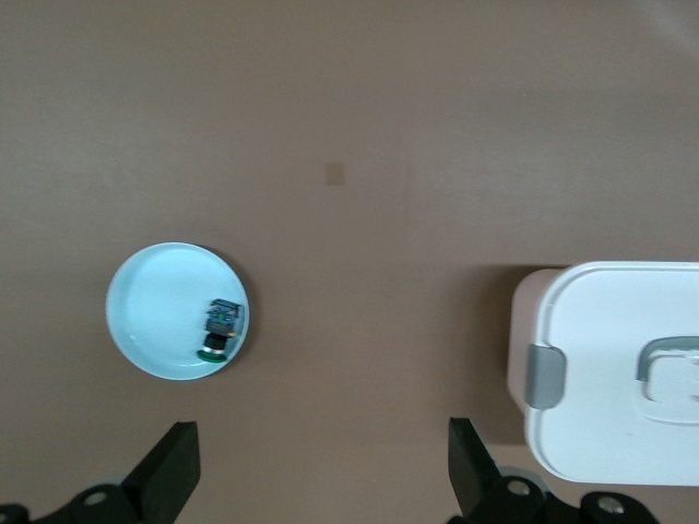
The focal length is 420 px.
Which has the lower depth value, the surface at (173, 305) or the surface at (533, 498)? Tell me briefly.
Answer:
The surface at (533, 498).
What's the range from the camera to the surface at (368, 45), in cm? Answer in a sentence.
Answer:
It's about 53.9 cm away.
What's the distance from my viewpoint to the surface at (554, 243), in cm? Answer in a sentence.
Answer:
I'd say 56.9 cm.
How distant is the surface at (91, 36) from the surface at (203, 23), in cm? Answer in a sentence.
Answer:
The distance is about 14.5 cm.
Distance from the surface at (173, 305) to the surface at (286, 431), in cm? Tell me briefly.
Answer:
Around 23.6 cm, point to point.
